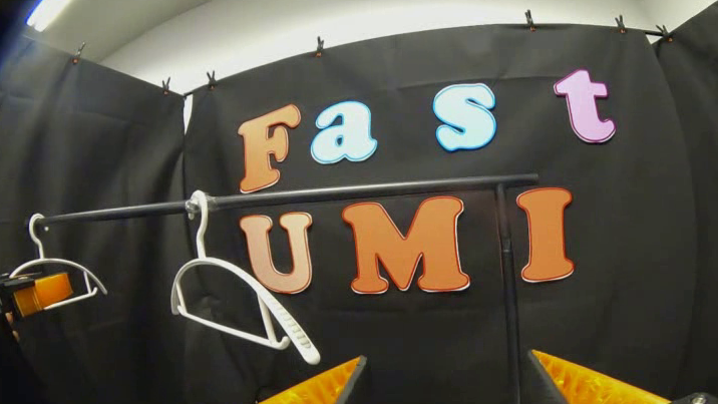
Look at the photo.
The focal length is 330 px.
1. Under 30 centimetres from the camera, the surface at (175, 284)? Answer yes or no.
No.
2. Under 83 centimetres from the camera, the surface at (315, 246)? Answer yes or no.
No.
3. Under 64 centimetres from the camera, the surface at (388, 247)? Answer yes or no.
No.
4. Under 300 centimetres from the camera, the surface at (229, 125)? Answer yes or no.
Yes.
